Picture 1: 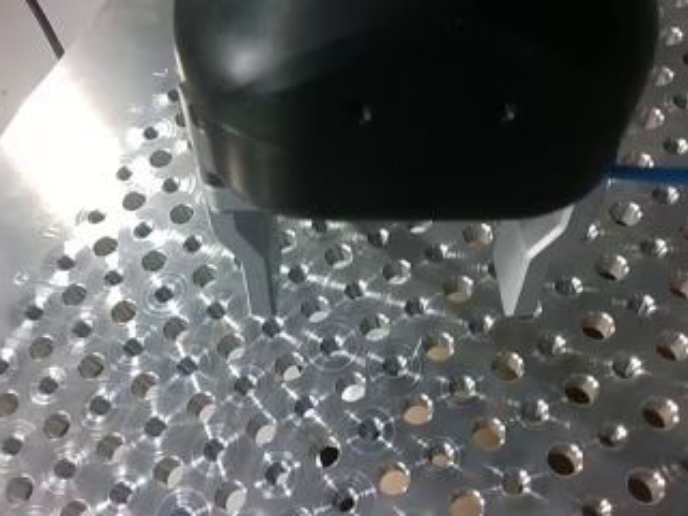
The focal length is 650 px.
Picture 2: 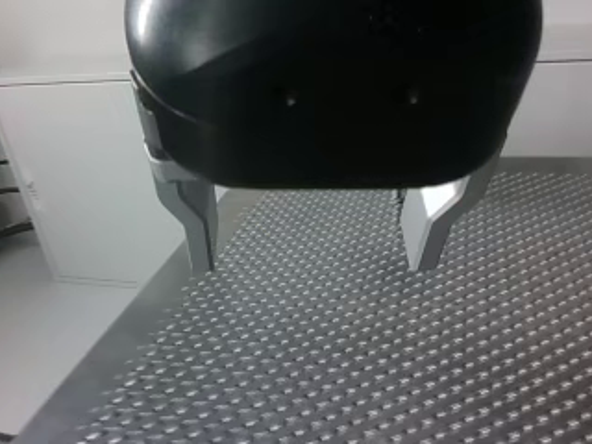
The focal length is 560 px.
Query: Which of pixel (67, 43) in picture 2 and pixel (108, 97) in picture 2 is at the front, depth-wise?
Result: pixel (108, 97) in picture 2
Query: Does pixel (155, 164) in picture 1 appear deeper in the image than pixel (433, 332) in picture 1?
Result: yes
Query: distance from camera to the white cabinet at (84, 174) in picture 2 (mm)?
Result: 1673 mm
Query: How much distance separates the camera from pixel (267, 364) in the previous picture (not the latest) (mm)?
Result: 196 mm
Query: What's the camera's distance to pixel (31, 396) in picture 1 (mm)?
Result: 202 mm
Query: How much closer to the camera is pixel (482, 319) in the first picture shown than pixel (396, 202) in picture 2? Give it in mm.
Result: 556 mm
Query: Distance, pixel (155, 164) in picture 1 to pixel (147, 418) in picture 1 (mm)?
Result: 98 mm
